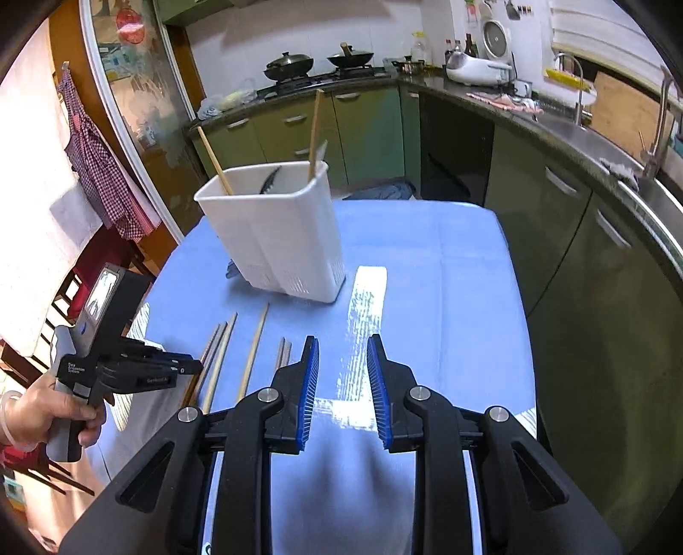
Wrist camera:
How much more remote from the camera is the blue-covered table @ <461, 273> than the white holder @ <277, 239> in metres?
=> 0.067 m
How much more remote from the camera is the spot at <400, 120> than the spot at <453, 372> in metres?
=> 1.147 m
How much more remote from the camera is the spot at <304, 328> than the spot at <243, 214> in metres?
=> 0.072 m
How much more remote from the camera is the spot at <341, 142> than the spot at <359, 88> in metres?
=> 0.258 m
